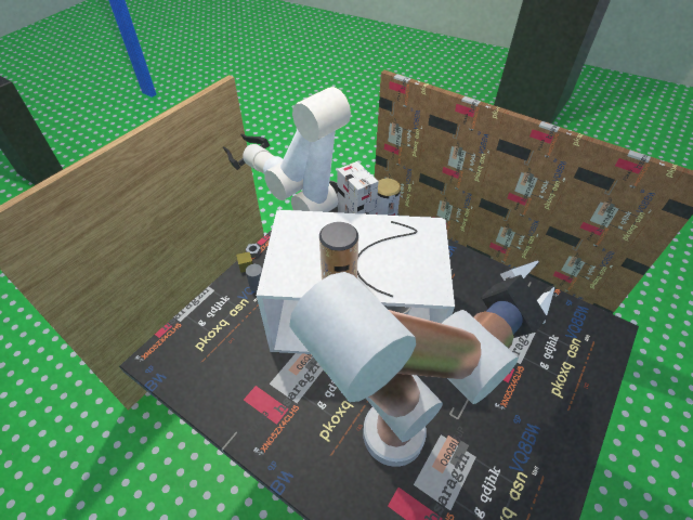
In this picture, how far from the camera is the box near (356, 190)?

Roughly 106.9 centimeters

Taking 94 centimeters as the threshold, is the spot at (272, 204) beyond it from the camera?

Yes

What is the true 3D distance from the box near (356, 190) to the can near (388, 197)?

Roughly 9.7 centimeters

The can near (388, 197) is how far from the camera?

Roughly 112.4 centimeters

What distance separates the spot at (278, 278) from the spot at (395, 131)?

Roughly 82.3 centimeters

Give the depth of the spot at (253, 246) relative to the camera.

Roughly 114.7 centimeters

